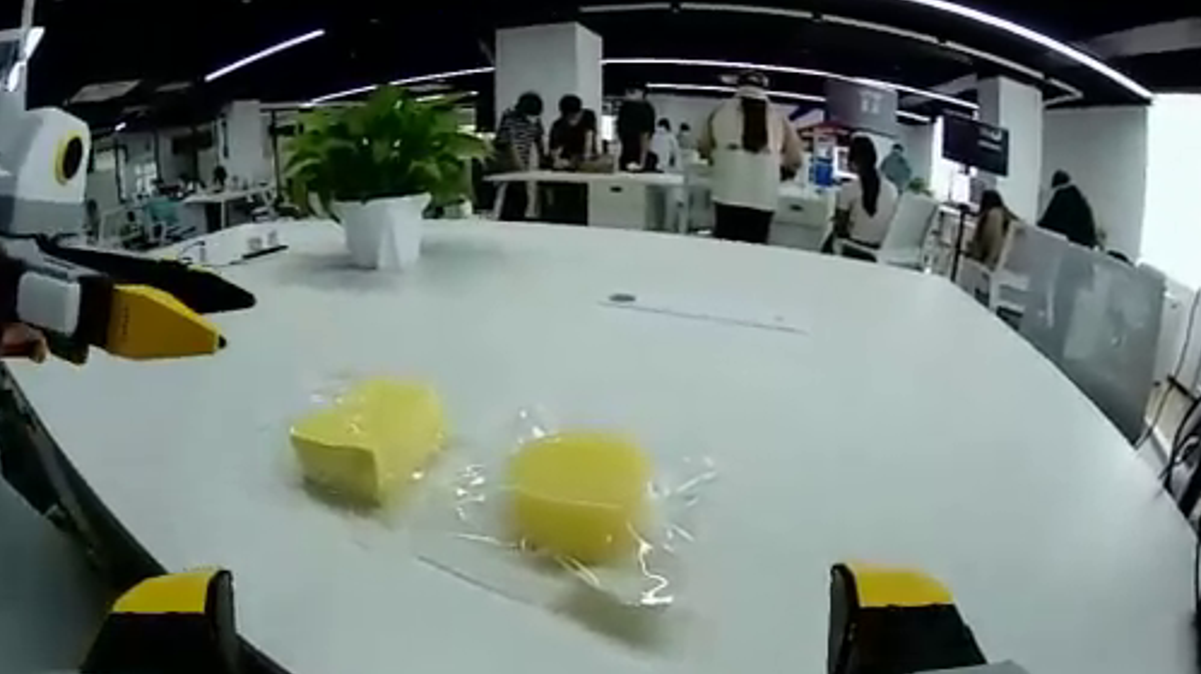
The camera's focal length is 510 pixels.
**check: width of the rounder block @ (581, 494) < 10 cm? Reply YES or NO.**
YES.

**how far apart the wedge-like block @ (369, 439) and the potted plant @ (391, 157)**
62.0 cm.

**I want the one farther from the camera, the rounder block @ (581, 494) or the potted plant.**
The potted plant.

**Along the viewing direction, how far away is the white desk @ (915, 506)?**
26.4 cm.

